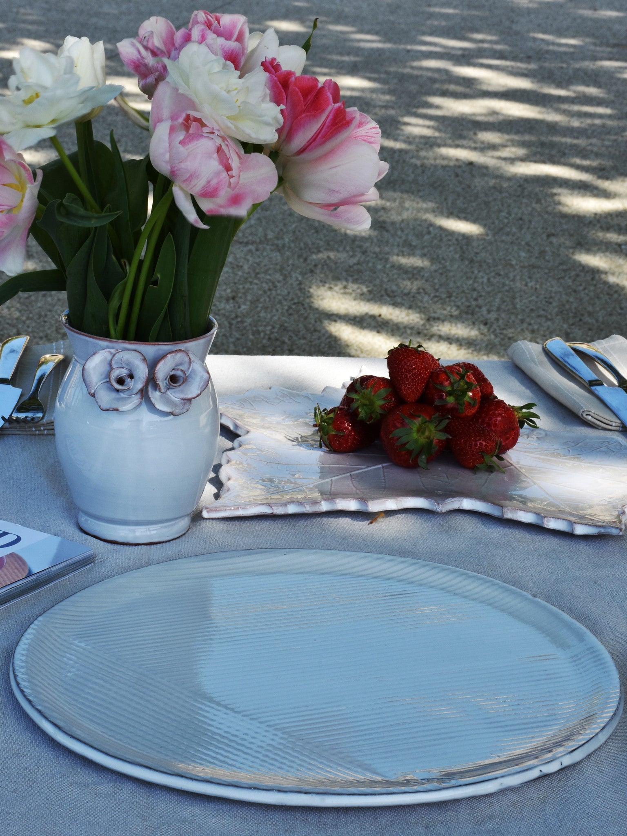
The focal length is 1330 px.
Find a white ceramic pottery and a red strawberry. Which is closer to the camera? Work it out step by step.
White ceramic pottery: at (134, 436), depth ~ 77.0 cm
Red strawberry: at (413, 434), depth ~ 86.5 cm
Comparison: 77.0 < 86.5
Answer: white ceramic pottery
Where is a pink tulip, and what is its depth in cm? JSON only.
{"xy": [324, 150], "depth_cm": 73.0}
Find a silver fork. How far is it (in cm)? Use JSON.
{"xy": [32, 397], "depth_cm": 94.0}
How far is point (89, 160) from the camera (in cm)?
76.9
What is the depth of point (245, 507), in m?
0.83
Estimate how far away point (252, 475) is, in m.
0.86
